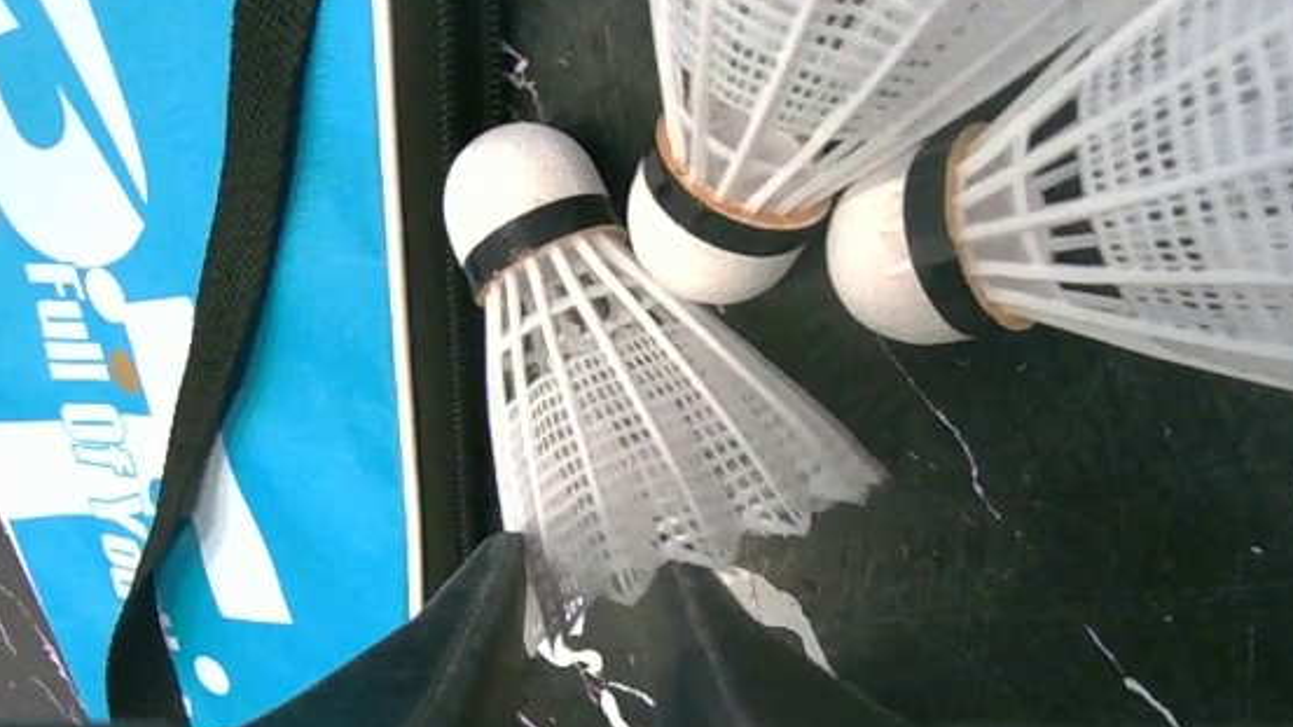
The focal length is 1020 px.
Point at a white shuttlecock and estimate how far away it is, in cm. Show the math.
Position in the image: (667, 452)
Endpoints: (499, 479), (684, 304)
Apparent span = sqrt((684 - 499)**2 + (479 - 304)**2) = 255 px
True span ~ 3.7 cm
Distance = focal length * true span / apparent span = 1020 * 3.7 / 255 = 14.8 cm
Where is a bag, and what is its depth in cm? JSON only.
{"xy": [153, 171], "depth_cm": 21.1}
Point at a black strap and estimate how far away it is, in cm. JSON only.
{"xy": [241, 265], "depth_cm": 20.3}
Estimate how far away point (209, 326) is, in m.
0.216
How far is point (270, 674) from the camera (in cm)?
25.9
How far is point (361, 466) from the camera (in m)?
0.209
